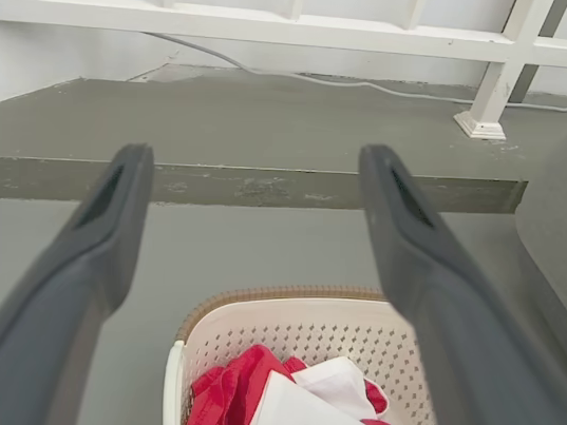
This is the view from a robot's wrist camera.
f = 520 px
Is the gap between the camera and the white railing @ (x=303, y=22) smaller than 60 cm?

no

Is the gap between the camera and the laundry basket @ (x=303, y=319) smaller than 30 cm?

no

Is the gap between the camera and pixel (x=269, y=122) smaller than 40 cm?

no

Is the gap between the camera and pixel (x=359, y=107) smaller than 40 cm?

no

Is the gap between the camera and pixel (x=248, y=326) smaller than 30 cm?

no

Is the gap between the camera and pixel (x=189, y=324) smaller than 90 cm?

yes

